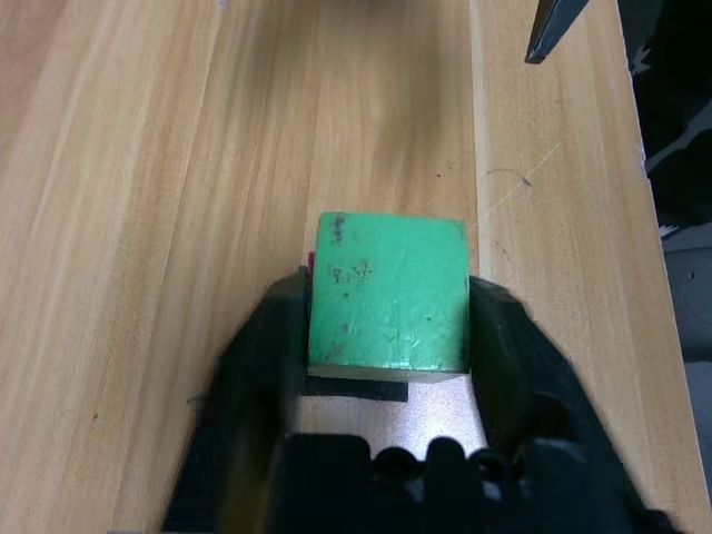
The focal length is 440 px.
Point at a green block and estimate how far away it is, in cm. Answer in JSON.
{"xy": [392, 275], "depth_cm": 10.5}
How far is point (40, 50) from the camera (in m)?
0.219
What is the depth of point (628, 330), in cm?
19.1
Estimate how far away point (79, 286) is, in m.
0.180
